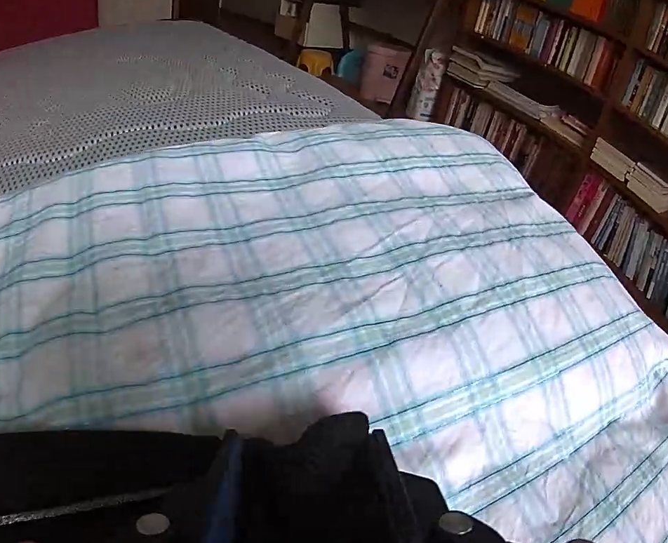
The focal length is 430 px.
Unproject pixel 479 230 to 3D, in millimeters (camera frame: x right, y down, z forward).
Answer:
(70, -21, 199)

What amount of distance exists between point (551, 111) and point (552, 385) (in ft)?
5.885

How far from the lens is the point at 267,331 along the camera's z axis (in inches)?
5.57

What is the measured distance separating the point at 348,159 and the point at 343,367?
0.407 ft

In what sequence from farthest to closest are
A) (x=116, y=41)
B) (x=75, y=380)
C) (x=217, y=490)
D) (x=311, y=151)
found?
(x=116, y=41), (x=311, y=151), (x=75, y=380), (x=217, y=490)

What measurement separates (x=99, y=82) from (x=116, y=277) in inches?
43.04

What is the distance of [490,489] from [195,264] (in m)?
0.131

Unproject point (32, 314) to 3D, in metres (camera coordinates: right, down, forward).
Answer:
(-0.107, 0.012, 0.126)

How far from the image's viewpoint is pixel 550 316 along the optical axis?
169 millimetres

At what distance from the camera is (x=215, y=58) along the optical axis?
117.7cm

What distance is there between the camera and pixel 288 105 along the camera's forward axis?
2.935 feet

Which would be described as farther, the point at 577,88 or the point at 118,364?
the point at 577,88

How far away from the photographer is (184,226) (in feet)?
0.549

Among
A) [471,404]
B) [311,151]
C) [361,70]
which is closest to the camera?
[471,404]

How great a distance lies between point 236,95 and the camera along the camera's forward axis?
90.9cm

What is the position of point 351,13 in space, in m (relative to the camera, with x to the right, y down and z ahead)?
(0.159, -1.865, 2.697)

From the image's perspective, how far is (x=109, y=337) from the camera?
128 mm

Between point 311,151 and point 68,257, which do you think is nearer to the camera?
point 68,257

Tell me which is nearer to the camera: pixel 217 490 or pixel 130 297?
pixel 217 490

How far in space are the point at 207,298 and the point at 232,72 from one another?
1.096 m

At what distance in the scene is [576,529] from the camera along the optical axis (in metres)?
0.110

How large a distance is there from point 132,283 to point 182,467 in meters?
0.071

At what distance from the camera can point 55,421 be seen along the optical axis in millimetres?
105
